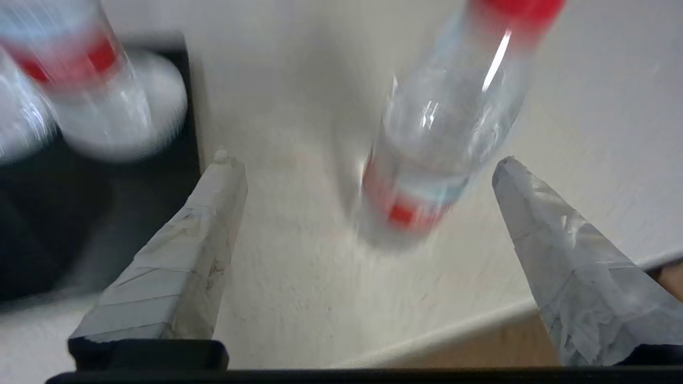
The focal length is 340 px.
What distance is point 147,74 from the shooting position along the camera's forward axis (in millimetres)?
312

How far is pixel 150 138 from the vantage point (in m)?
0.290

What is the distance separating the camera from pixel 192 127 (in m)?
0.310
